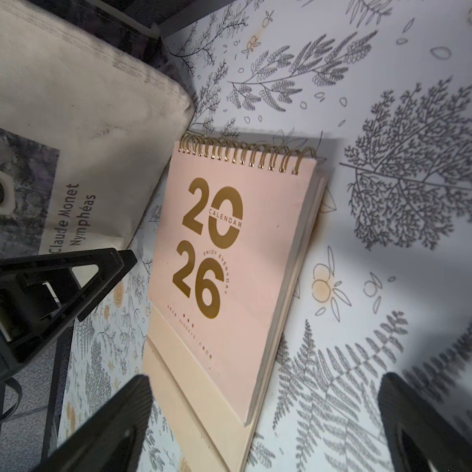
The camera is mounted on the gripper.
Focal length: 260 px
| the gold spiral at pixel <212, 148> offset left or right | 36 millimeters left |
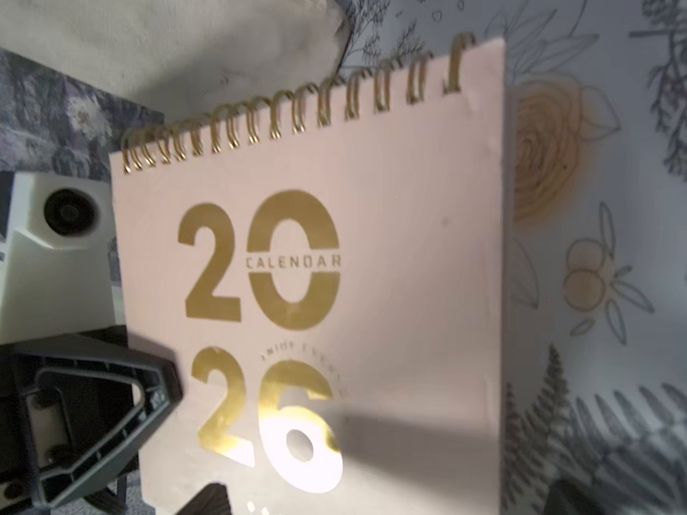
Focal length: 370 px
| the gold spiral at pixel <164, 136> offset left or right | 70 millimeters left |
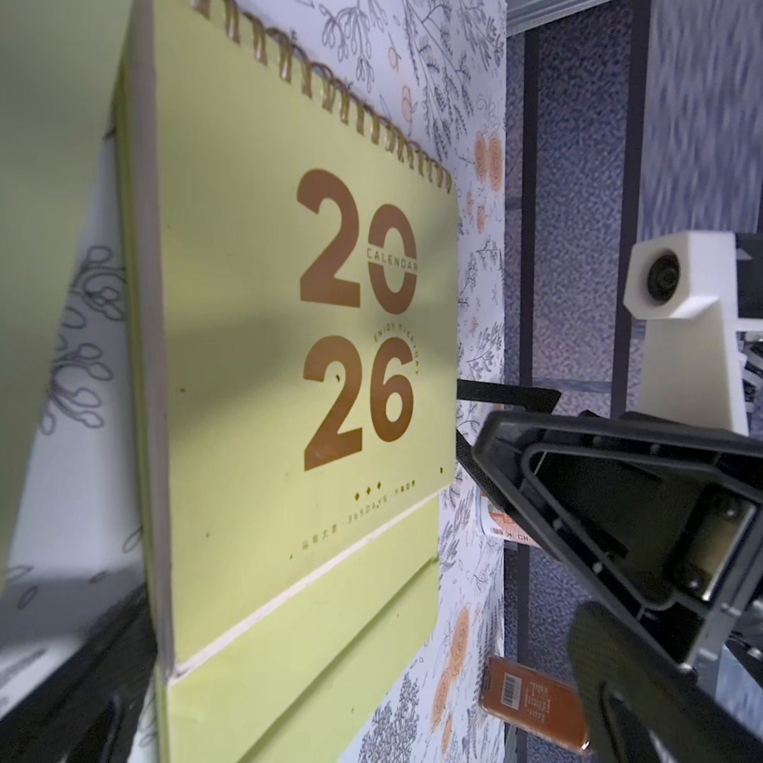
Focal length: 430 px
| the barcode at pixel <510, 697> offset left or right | 132 millimeters right |
